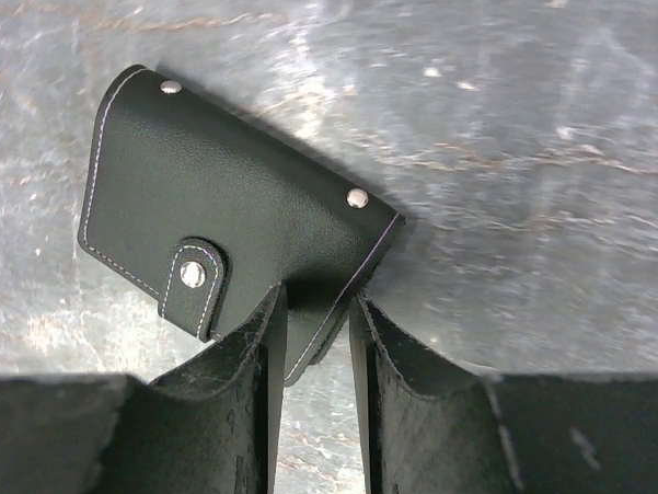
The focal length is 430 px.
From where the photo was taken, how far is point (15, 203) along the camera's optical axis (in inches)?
7.69

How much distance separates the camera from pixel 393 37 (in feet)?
0.412

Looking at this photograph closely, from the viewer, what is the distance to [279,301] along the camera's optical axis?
0.130m

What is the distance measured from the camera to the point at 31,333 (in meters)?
0.221

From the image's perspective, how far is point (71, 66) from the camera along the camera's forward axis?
163 mm

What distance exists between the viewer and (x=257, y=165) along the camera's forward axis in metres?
0.135

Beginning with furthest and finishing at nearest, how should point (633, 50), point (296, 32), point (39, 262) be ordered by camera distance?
1. point (39, 262)
2. point (296, 32)
3. point (633, 50)

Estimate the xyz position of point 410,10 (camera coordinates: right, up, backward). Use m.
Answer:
(0.023, 0.068, -0.122)

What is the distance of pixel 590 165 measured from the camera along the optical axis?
0.120 metres

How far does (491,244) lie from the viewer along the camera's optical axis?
135 millimetres

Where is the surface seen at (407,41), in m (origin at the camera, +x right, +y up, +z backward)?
(0.023, 0.060, -0.125)

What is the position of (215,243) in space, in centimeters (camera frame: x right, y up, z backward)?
(-4.0, 0.1, -14.9)

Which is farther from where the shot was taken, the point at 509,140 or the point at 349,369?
the point at 349,369

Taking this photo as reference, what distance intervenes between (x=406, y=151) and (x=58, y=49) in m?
0.140

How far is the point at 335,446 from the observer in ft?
0.592

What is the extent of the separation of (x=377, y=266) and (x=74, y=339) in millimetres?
162

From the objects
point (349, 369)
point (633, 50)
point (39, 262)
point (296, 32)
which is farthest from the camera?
point (39, 262)

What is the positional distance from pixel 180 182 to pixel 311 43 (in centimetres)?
6.2

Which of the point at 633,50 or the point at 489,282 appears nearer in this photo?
the point at 633,50

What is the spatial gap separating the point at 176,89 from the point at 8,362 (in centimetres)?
19.7

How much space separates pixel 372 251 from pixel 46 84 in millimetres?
148

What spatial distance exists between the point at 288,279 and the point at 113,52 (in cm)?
10.6

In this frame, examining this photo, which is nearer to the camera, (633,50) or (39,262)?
(633,50)
